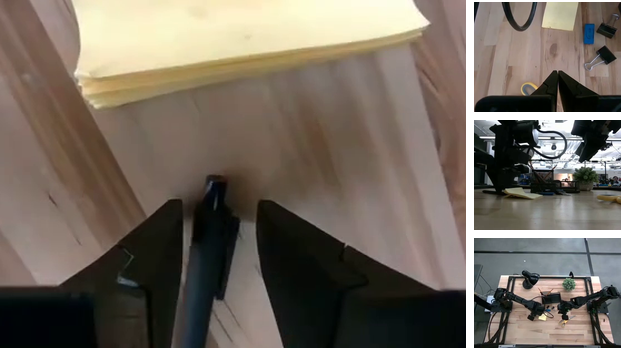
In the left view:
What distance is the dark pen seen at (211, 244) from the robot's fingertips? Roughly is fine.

about 1 centimeter

